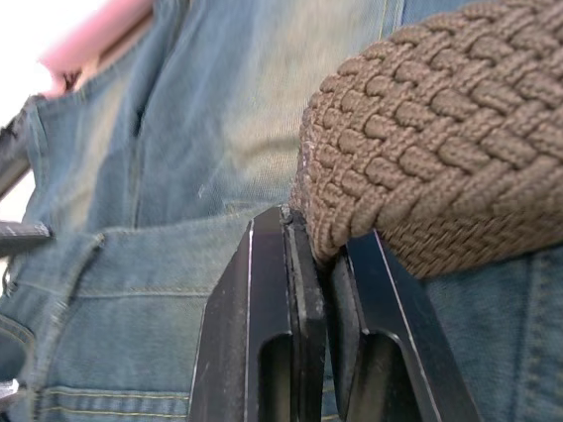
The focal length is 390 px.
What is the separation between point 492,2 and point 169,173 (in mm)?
219

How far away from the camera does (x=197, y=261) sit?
19.1cm

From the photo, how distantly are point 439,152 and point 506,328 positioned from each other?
7.4cm

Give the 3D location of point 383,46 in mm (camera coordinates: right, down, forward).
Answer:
(19, -31, 72)

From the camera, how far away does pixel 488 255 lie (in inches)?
4.24

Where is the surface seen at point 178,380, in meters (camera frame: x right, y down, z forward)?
(-0.044, 0.073, 0.165)

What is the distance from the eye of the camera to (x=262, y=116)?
0.225m

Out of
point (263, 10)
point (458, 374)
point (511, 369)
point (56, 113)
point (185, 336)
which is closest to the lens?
point (458, 374)

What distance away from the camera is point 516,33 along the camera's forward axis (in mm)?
64

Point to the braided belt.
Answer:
(466, 185)

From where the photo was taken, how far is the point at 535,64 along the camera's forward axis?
0.061m

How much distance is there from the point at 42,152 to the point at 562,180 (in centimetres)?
54.3

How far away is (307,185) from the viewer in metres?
0.074

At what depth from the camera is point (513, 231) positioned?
99 millimetres

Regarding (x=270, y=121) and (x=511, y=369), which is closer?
(x=511, y=369)

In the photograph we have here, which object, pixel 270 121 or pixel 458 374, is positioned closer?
pixel 458 374

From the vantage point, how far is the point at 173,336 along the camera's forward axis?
0.581 feet

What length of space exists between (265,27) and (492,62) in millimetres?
222
